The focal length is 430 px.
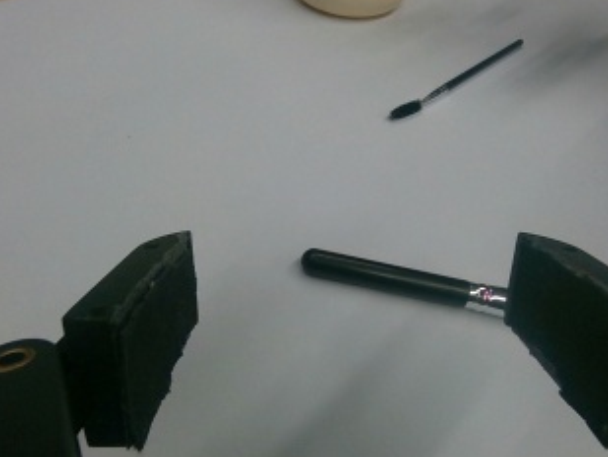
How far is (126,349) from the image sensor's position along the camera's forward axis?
65 millimetres

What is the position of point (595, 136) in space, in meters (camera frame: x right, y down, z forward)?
(0.195, -0.061, 0.280)

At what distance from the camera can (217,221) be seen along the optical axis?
214mm

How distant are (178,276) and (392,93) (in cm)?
24.6

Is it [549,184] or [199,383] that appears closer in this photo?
[199,383]

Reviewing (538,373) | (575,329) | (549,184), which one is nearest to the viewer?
(575,329)

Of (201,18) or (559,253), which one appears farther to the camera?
(201,18)

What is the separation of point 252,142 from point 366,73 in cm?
11.0

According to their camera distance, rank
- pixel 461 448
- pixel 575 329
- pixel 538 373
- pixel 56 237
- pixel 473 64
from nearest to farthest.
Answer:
1. pixel 575 329
2. pixel 461 448
3. pixel 538 373
4. pixel 56 237
5. pixel 473 64

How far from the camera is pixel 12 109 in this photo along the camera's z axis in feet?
0.835

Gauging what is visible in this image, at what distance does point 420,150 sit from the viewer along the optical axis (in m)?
0.258

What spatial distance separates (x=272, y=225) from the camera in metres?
0.214

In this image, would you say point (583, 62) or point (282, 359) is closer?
point (282, 359)

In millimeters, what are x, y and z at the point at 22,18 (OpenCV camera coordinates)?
(-206, -154, 317)

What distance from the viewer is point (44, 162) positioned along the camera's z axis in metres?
0.230

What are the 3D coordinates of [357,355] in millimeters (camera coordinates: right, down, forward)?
(22, 52, 175)

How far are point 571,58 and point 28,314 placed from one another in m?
0.410

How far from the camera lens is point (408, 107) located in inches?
10.92

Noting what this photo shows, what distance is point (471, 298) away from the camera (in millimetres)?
185

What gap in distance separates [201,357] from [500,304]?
5.07 inches

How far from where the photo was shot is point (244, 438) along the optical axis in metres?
0.152

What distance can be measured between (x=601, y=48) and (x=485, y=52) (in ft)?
0.364

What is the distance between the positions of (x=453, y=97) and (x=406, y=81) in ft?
0.114
